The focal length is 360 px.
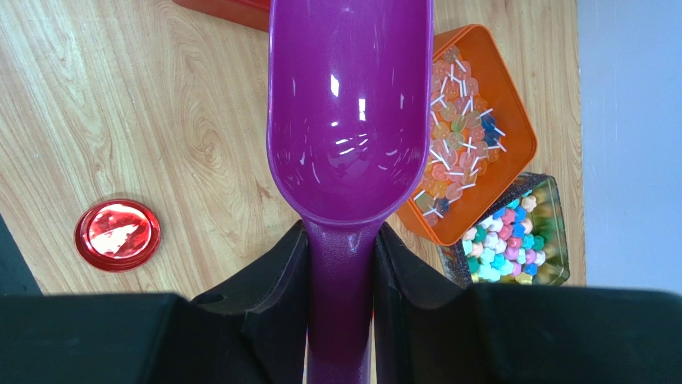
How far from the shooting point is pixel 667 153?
1.548 feet

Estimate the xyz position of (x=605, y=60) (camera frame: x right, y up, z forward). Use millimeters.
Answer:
(372, 184, 502)

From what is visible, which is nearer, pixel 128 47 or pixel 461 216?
pixel 128 47

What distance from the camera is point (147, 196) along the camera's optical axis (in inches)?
12.79

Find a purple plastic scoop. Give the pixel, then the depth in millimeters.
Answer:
[349, 104], 120 millimeters

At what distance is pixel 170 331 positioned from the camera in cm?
3.5

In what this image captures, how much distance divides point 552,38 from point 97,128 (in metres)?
0.566

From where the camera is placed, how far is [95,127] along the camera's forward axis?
29.8cm

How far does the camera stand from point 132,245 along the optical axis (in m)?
0.319

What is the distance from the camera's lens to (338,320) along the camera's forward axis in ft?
0.410

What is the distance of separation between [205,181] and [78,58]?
5.49 inches

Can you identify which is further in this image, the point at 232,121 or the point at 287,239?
the point at 232,121

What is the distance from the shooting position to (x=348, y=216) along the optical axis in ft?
0.395

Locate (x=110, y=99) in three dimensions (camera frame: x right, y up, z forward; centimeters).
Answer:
(-19.3, 7.8, 30.0)

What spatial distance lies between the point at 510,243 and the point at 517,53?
261 mm

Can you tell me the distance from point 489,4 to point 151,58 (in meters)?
0.394

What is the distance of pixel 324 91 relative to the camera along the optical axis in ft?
0.393

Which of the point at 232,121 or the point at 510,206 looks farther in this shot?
the point at 510,206
